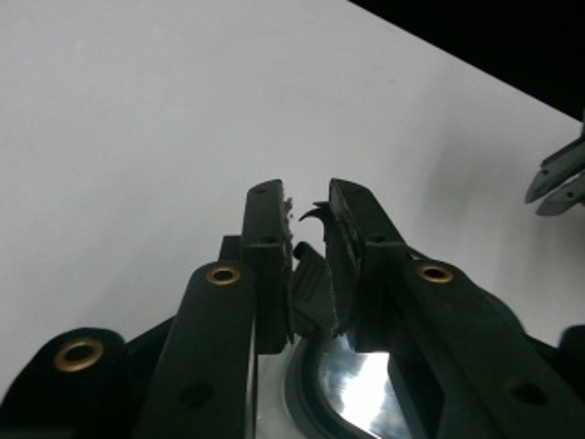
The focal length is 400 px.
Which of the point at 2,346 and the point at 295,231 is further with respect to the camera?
the point at 295,231

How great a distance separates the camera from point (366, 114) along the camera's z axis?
0.338 metres

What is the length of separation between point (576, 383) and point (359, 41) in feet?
1.327

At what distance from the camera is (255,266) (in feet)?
0.268

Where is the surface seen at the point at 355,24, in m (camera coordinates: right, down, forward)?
(0.067, -0.207, 0.424)

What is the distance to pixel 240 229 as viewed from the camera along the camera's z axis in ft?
0.773

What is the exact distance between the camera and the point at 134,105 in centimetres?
26.5

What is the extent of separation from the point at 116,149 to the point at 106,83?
0.061 m

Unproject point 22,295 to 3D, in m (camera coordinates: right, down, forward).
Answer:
(-0.126, 0.035, 0.179)

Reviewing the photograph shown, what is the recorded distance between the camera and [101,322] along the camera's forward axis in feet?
0.601

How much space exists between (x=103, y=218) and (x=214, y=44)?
192 mm

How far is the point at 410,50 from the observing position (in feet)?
1.398

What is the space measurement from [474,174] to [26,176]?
1.057 ft

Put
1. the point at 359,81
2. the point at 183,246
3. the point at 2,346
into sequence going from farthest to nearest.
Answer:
the point at 359,81 → the point at 183,246 → the point at 2,346

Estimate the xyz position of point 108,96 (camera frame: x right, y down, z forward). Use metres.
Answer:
(-0.124, -0.083, 0.263)

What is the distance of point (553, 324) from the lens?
10.61 inches

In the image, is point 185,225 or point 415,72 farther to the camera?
point 415,72

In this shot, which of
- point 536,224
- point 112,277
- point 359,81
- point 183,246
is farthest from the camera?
point 359,81

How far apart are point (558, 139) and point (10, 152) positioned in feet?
1.545

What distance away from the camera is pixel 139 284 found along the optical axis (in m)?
0.199

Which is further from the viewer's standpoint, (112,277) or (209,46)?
(209,46)

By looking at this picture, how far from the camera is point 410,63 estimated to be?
1.347ft
